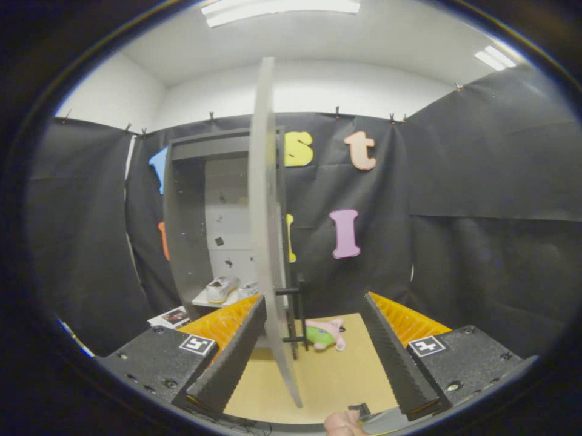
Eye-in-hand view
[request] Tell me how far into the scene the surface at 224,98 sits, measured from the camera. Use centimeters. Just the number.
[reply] 133.9
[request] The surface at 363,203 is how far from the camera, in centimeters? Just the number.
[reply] 103.2
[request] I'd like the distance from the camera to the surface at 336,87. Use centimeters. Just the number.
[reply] 124.9
